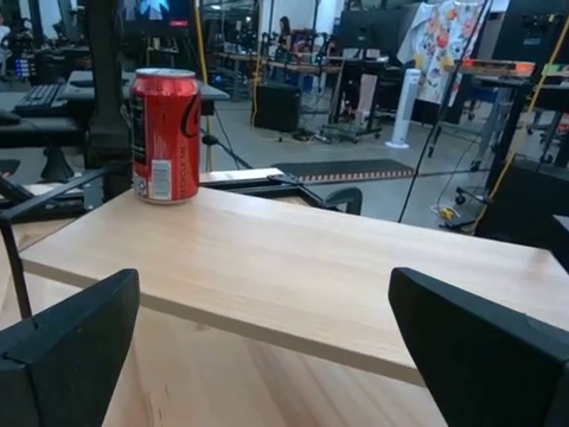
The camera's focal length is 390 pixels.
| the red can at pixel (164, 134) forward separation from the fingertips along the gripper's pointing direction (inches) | 10 |
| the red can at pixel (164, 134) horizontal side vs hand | left |
